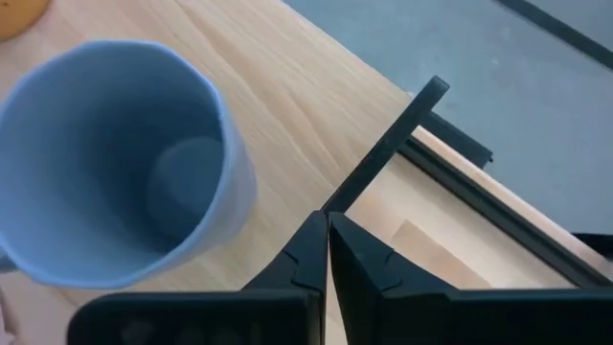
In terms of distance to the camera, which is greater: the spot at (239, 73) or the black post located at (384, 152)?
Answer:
the spot at (239, 73)
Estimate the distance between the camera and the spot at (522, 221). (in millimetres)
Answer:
323 mm
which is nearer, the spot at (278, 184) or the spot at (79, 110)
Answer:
the spot at (79, 110)
